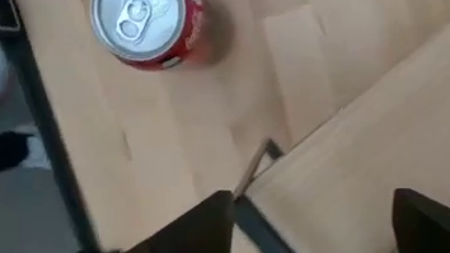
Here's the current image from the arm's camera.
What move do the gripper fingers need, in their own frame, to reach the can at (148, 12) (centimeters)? left 8.1 / up 3.9 / forward 13.6
